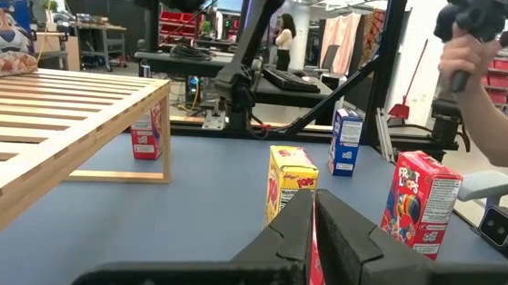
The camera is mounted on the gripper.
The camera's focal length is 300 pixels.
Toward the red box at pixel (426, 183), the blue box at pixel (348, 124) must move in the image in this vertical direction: down.
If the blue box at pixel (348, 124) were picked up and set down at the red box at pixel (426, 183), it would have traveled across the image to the right.
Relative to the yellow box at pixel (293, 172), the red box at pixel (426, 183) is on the right in the image.
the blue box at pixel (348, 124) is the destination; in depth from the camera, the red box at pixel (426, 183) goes farther
